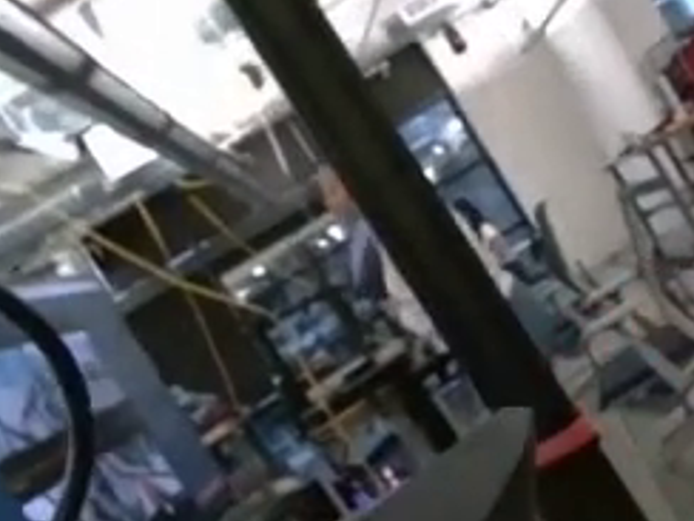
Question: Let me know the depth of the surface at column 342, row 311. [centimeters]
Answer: It's about 437.9 centimeters away.

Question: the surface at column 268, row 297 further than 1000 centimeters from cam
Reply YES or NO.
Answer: NO

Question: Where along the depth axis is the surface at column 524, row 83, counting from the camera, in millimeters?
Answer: I'd estimate 4824 millimeters.

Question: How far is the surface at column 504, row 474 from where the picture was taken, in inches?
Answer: It's about 3.2 inches away.

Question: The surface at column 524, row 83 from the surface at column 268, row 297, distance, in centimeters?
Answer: 170.8 centimeters

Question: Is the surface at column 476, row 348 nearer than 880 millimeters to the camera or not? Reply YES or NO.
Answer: YES

